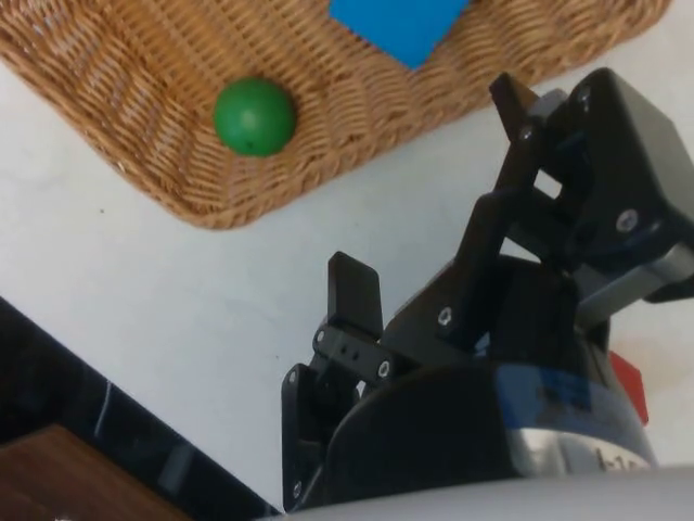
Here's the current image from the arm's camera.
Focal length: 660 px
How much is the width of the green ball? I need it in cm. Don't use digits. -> five centimetres
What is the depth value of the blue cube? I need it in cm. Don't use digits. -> twenty-nine centimetres
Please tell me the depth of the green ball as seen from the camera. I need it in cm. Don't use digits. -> thirty-five centimetres
